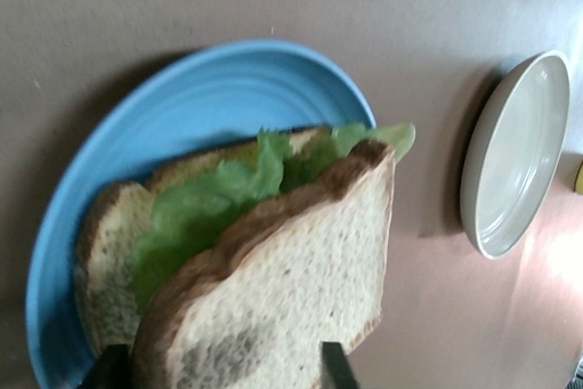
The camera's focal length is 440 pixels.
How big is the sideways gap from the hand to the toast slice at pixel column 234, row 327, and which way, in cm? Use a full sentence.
Measured left/right from the fingertips, the toast slice at pixel column 234, row 327 sits 0.3 cm right.

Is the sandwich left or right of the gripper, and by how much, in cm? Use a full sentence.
Taken left-right from the claw, the sandwich is located 0.1 cm left.

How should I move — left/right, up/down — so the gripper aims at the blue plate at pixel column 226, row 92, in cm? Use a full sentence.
In the wrist camera view, aligning the jaws with the blue plate takes a move of 0.2 cm left and 10.4 cm up.

